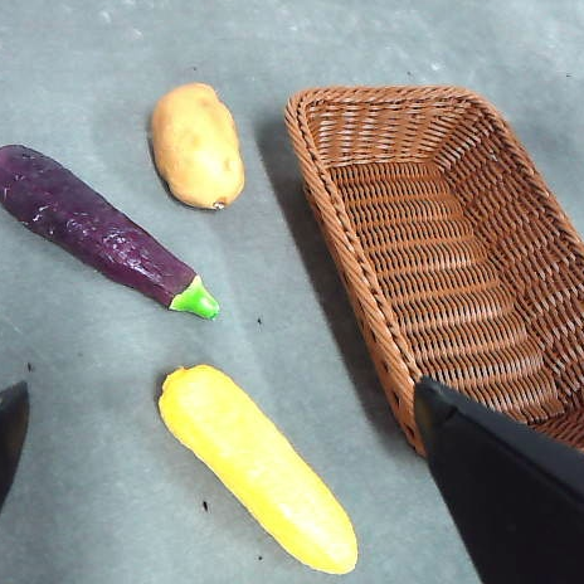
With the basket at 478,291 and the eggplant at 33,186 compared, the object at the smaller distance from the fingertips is the eggplant.
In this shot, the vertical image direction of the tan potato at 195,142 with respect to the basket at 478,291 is up.
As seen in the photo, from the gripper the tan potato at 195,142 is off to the left.
